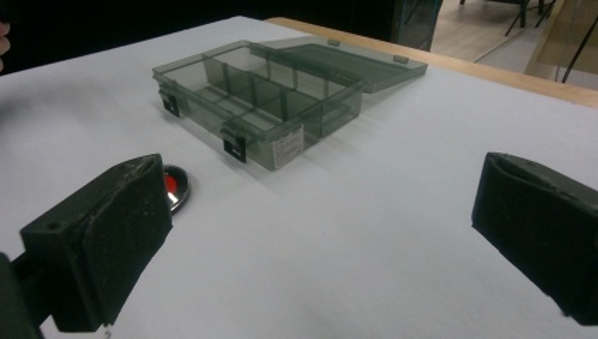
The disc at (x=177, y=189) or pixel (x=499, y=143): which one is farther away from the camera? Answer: pixel (x=499, y=143)
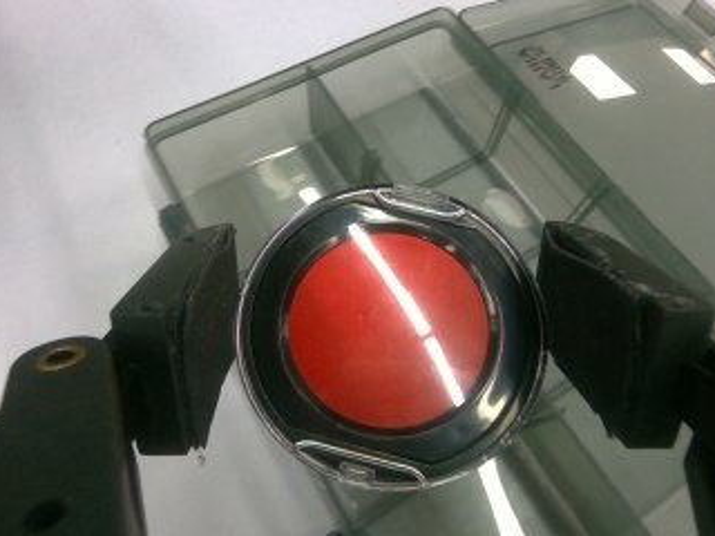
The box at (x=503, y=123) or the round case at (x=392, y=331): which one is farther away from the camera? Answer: the box
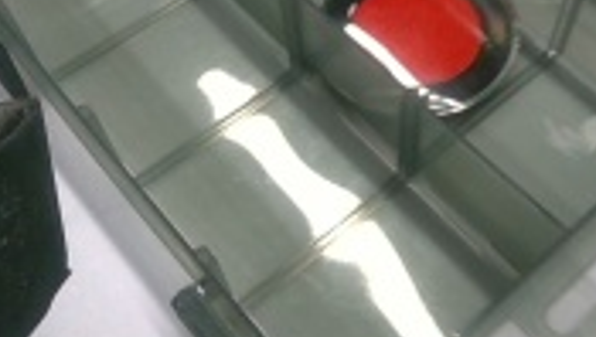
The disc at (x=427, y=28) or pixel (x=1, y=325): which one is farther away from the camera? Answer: the disc at (x=427, y=28)
